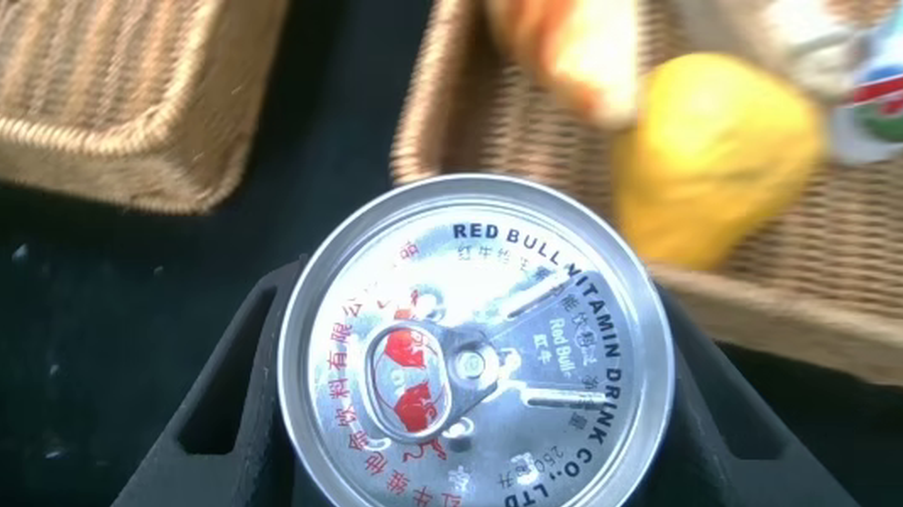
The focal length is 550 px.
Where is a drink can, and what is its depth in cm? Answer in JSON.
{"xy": [476, 392], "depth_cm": 9.1}
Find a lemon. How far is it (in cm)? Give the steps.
Position in the image: (719, 156)
Edges: (634, 129), (787, 206)
Size in the image = √((787 − 634)² + (206 − 129)²) = 171 px
True size ≈ 6.0 cm
Distance = focal length × true size ÷ size in the image = 550 × 6.0 ÷ 171 = 19.3 cm
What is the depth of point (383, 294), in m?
0.094
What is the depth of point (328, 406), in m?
0.091
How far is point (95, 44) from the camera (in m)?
0.255
